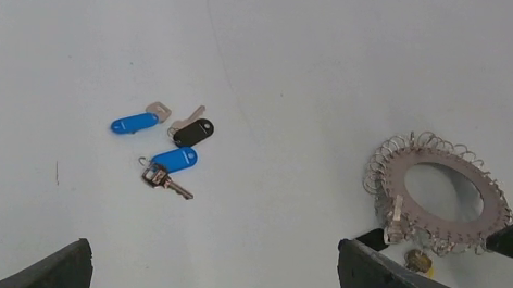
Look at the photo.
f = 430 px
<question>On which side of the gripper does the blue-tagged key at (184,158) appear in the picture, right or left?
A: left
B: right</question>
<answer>A</answer>
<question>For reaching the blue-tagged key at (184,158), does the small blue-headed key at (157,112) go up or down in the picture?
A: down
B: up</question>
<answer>A</answer>
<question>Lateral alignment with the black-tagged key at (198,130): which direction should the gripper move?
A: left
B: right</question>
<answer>A</answer>
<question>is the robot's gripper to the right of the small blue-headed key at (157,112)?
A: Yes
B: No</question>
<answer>A</answer>
